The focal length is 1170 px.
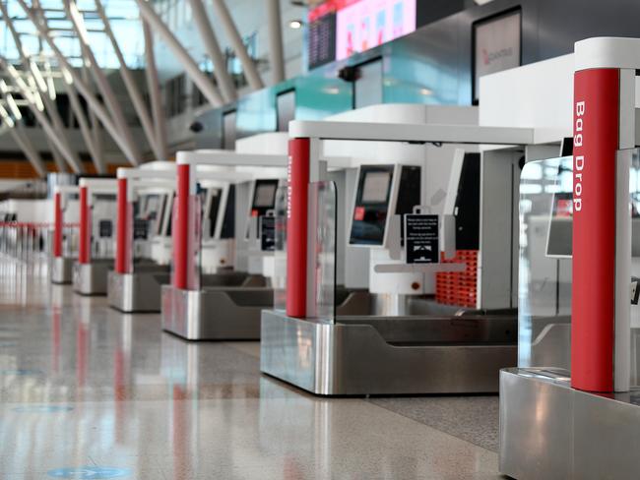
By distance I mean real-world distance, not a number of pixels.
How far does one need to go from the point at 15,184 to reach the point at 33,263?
3317 cm

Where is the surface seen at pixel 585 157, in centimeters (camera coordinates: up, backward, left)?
(36, -507, -115)

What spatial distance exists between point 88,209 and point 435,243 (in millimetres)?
13030

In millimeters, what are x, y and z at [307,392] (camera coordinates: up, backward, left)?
(-1139, -8680, 92)

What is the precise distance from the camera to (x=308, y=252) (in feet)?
30.0

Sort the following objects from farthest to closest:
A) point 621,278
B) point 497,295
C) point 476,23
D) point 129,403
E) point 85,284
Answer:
point 85,284
point 476,23
point 497,295
point 129,403
point 621,278

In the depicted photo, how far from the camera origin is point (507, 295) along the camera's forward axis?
10.1m

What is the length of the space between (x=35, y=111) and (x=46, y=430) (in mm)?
42900

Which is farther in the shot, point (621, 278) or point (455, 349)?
point (455, 349)

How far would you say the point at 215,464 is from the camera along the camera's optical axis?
5852 mm

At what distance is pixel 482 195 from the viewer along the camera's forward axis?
988cm

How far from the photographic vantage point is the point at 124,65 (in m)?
32.0

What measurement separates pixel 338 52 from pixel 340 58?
0.17 meters

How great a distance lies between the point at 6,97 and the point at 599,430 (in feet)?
194

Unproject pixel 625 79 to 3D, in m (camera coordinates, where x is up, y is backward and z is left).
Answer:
(0.70, -5.05, -1.32)

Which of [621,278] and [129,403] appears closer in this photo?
[621,278]

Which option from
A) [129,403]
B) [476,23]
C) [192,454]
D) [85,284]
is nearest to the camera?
[192,454]

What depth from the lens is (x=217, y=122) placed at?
22.3m

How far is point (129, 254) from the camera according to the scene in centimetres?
1698

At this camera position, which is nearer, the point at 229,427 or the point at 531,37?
the point at 229,427

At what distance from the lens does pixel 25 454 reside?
604cm

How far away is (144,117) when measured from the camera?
33.0 meters

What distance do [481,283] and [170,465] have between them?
480 centimetres
